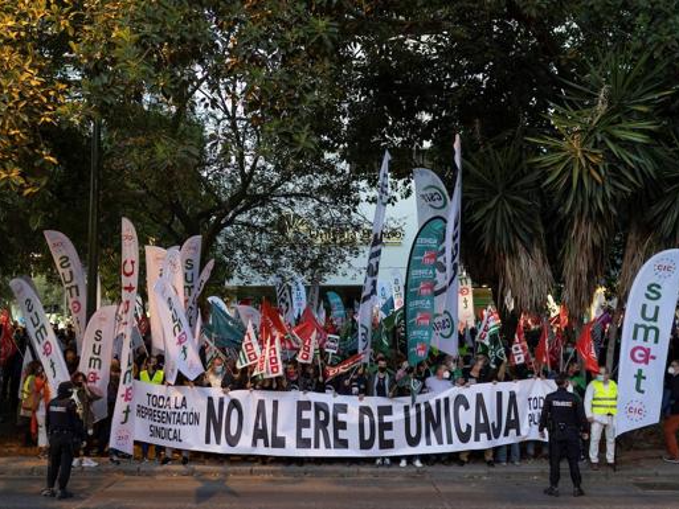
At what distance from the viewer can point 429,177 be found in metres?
14.4

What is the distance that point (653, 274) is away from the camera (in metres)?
12.8

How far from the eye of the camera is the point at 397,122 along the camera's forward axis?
62.5ft

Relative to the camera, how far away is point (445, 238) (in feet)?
44.3

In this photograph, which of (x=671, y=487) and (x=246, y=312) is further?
(x=246, y=312)

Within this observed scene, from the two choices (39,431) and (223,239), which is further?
(223,239)

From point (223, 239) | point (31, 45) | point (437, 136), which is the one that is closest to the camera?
point (31, 45)

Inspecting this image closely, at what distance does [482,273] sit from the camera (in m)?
15.8

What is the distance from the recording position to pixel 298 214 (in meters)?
23.3

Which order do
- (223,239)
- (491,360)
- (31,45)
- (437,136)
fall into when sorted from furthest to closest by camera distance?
(223,239)
(437,136)
(491,360)
(31,45)

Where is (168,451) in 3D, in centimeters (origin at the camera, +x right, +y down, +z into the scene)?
(-267, 308, 1335)

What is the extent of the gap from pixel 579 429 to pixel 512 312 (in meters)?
5.48

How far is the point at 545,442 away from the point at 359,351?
3.28 metres

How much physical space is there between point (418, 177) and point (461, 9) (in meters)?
3.93

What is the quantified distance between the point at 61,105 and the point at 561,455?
837 centimetres

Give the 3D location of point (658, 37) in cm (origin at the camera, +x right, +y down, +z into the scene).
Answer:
(485, -330, 1312)

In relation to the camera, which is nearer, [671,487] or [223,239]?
[671,487]

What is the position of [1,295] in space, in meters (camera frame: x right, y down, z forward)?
(-6.93, 0.84, 17.48)

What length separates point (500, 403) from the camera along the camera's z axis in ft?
44.0

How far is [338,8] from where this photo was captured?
47.8ft

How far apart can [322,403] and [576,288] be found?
14.9 feet

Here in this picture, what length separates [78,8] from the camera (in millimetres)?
12997

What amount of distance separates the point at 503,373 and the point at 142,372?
5.89 m
